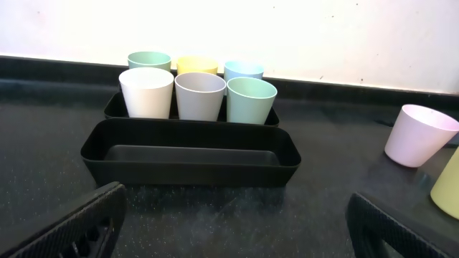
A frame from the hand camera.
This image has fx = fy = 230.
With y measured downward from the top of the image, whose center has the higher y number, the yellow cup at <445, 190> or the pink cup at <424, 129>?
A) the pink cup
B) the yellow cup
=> B
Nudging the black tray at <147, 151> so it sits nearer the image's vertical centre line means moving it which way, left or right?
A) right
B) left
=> A
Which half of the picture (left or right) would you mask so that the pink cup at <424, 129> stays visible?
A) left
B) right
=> A
